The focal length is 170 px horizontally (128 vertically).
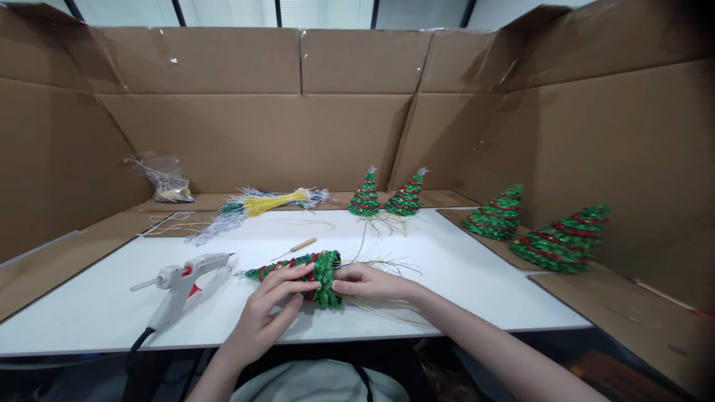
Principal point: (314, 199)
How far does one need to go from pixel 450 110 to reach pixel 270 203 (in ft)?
2.36

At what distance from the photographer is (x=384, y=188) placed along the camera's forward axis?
73.2cm

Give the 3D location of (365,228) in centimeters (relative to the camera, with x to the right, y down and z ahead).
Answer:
(13.9, 10.5, 48.1)

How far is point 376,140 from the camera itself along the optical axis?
24.52 inches

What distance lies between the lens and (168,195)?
0.62m

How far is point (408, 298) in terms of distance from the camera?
9.28 inches

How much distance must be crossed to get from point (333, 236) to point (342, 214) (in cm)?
12.9

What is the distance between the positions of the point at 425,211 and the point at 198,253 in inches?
25.84

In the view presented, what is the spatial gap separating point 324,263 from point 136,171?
776 millimetres

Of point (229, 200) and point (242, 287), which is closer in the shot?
point (242, 287)

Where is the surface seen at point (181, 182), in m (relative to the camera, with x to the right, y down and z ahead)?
(-0.504, -0.089, 0.662)

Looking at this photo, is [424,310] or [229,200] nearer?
[424,310]

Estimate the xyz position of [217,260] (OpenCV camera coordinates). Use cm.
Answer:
(-17.0, 13.9, 30.4)

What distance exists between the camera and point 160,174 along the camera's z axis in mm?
659

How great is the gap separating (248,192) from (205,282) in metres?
0.44

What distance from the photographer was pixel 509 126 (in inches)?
21.31

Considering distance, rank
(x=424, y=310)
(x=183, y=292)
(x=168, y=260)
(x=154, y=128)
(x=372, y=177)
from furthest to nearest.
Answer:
(x=154, y=128)
(x=372, y=177)
(x=168, y=260)
(x=183, y=292)
(x=424, y=310)

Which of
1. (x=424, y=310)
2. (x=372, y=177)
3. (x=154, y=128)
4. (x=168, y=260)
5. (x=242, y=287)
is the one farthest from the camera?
(x=154, y=128)

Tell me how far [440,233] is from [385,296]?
329 millimetres

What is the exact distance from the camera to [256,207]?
1.839ft

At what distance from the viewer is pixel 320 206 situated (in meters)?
0.60

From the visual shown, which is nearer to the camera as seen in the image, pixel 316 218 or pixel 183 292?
pixel 183 292

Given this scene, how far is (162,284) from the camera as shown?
9.06 inches
